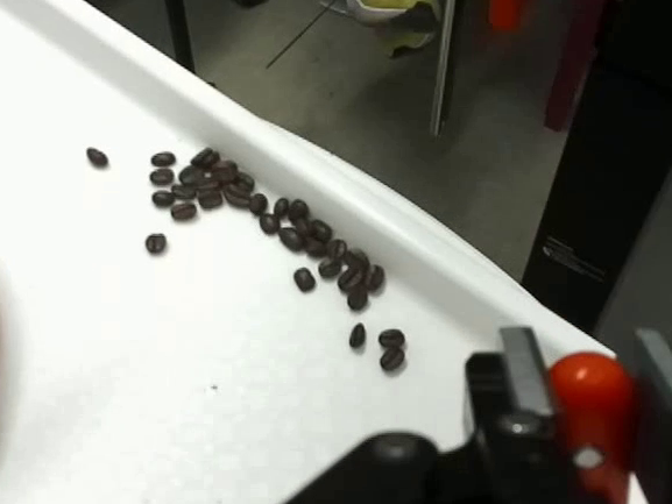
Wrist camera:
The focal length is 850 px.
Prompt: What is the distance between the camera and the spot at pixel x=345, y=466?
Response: 11.7 cm.

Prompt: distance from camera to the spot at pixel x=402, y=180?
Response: 141.0 cm.

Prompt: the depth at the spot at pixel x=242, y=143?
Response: 38.6 cm.

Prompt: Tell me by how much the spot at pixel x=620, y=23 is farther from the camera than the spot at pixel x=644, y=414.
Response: 41.2 cm.

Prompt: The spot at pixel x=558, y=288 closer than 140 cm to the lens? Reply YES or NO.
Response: YES.

